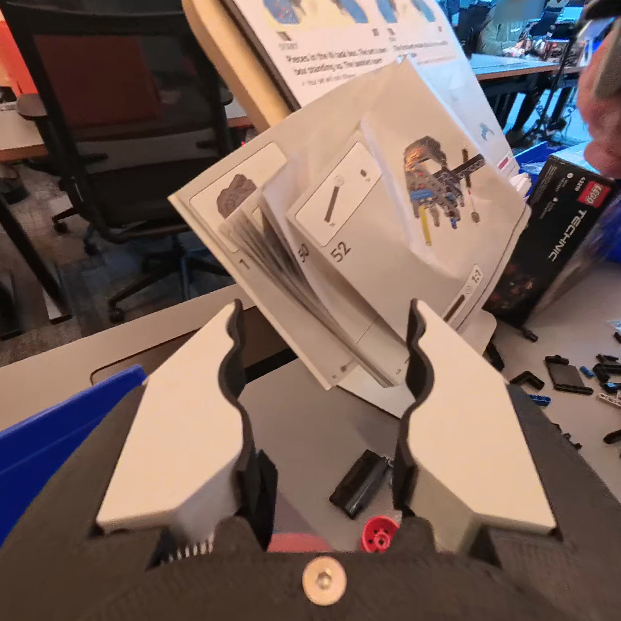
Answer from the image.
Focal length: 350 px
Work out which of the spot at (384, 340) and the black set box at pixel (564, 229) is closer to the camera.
The spot at (384, 340).

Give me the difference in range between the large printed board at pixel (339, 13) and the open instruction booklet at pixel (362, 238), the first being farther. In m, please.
Around 0.067 m.

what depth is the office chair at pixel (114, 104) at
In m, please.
Around 1.027 m.

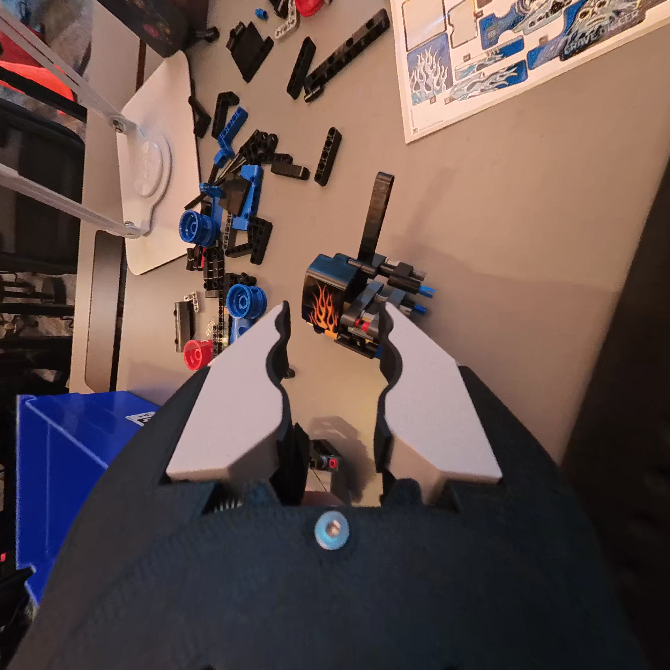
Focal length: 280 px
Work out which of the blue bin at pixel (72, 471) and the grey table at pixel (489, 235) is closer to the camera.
The grey table.

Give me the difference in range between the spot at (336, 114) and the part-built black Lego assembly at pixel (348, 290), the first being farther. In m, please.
Around 0.071 m.

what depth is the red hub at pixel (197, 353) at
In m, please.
Around 0.289 m.

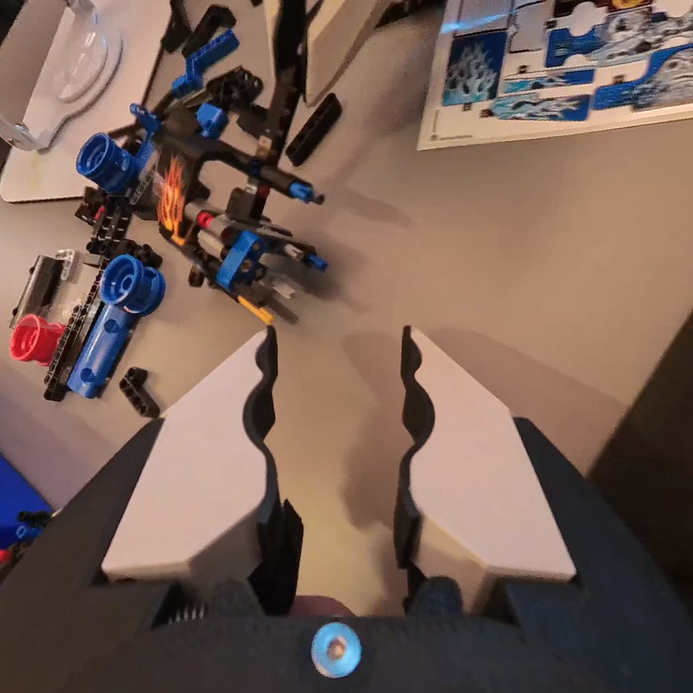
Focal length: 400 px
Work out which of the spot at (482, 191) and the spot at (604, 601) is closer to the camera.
The spot at (604, 601).

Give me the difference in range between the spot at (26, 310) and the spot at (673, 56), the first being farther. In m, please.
Around 0.122 m.

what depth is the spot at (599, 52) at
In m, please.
Around 0.170 m.

